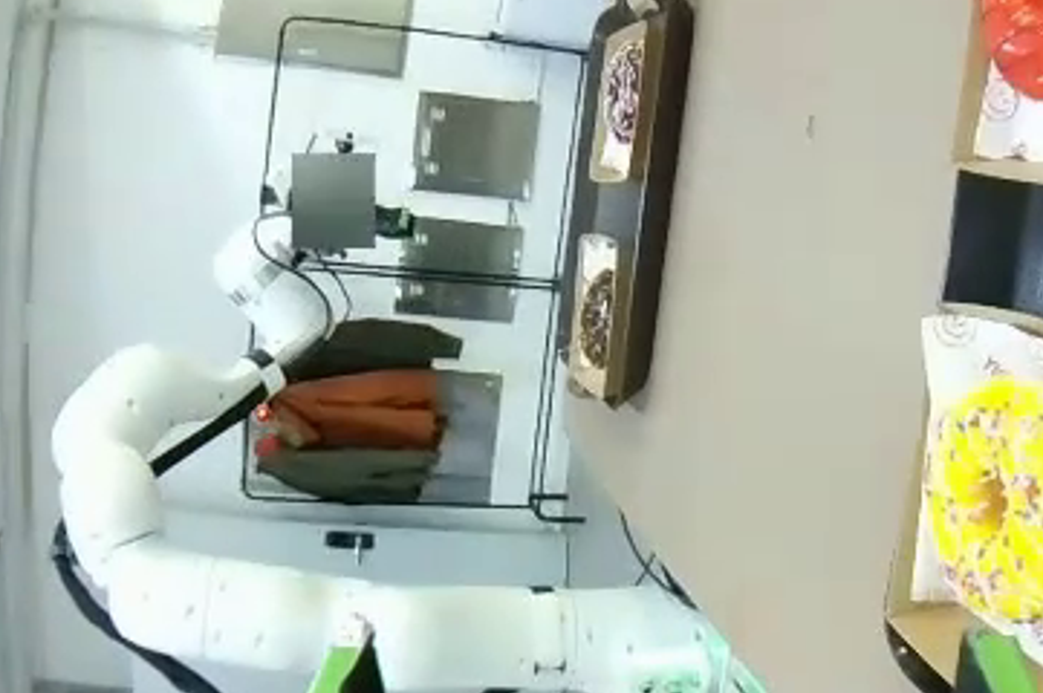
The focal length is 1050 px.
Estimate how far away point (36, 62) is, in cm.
359.0
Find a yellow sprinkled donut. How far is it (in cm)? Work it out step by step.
Pixel: (1021, 498)
Opposite edges: (1019, 379), (1019, 619)
Apparent span = 619 - 379 = 240 px
Actual span ≈ 8.9 cm
Depth = focal length * actual span / apparent span = 1050 * 8.9 / 240 = 38.9 cm
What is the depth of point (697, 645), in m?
1.080
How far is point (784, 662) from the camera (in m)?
0.626
